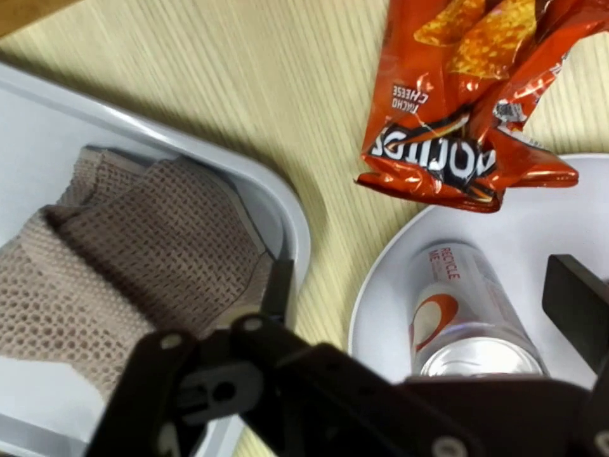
<question>Camera distance of the red chip bag at <462, 108>? No need to be exact.</question>
<answer>Looks like 8 inches.</answer>
<question>Estimate the distance between the camera and the spot at <424, 182>. No need to be exact.</question>
<answer>That's 9 inches.</answer>
<question>Which is the closer of the two, the spot at <35, 202> or the spot at <24, 426>?</question>
<answer>Going with the spot at <35, 202>.</answer>
<question>camera distance: the spot at <399, 315> less than the spot at <604, 405>? Answer yes or no.</question>
<answer>No</answer>
<question>What's the depth of the spot at <462, 185> in this frame? No need to be exact.</question>
<answer>Depth: 8 inches.</answer>
<question>How far from the camera would you say the spot at <379, 171> is? No need to be exact.</question>
<answer>10 inches, roughly.</answer>
<question>Measure how far the spot at <379, 171> and the red chip bag at <462, 108> are from each other. No need to be exact.</question>
<answer>The distance is about 2 inches.</answer>
